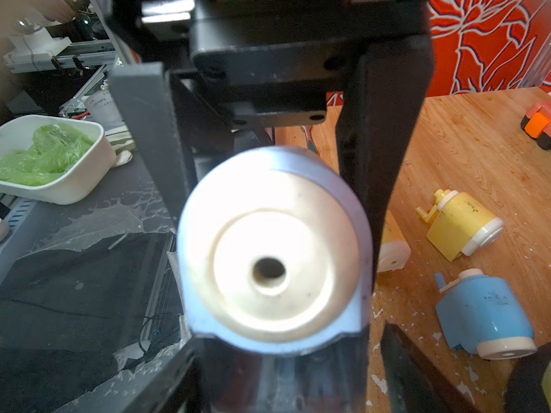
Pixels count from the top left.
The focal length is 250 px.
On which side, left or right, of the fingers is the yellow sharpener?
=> right
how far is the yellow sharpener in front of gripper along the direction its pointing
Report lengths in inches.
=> 8.3 in
